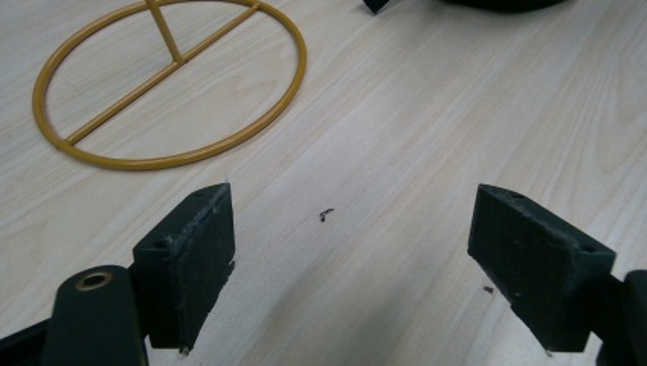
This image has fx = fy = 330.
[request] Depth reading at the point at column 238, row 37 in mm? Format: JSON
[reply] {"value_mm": 222}
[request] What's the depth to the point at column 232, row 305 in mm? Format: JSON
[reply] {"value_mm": 132}
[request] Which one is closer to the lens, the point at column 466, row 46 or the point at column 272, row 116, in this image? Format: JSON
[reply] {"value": "point at column 272, row 116"}
